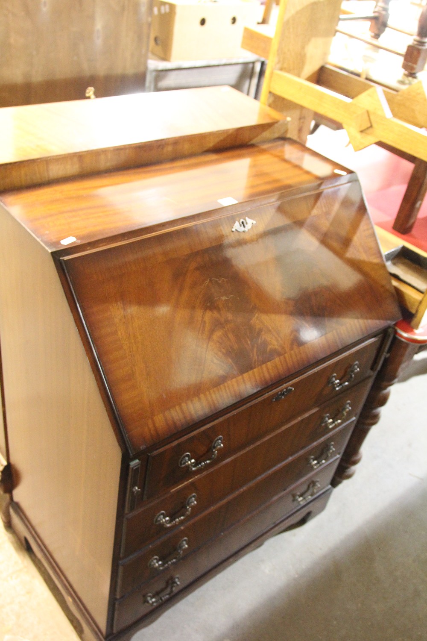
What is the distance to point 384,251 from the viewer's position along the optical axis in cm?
154

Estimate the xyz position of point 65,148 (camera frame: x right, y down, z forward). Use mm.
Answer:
(-298, -347, 1163)

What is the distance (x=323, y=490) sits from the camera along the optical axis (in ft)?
6.20

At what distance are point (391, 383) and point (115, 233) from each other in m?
0.99

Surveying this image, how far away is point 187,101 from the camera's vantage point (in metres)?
1.50

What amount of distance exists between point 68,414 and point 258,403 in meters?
0.39

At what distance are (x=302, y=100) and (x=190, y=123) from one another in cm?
34

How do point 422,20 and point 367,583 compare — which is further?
point 367,583

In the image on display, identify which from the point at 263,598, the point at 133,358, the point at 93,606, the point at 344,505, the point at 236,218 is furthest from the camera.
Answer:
the point at 344,505

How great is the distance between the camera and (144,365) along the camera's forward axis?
1.02 metres

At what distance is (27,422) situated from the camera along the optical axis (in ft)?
4.52

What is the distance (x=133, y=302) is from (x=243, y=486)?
2.10ft

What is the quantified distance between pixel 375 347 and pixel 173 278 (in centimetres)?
66

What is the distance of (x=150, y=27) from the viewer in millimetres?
1704

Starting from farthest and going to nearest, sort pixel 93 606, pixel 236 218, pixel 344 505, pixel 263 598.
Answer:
pixel 344 505 → pixel 263 598 → pixel 93 606 → pixel 236 218

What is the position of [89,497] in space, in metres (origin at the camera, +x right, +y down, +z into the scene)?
(-0.26, 0.37, 1.21)

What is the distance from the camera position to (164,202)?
3.85 ft

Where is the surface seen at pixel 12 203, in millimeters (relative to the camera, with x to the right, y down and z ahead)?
(-376, -218, 1076)

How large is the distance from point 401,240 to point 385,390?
0.44 m

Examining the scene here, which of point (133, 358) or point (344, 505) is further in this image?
point (344, 505)

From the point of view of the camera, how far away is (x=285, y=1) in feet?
4.83

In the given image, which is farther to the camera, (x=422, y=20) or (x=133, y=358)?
(x=422, y=20)

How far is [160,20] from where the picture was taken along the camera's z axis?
201cm
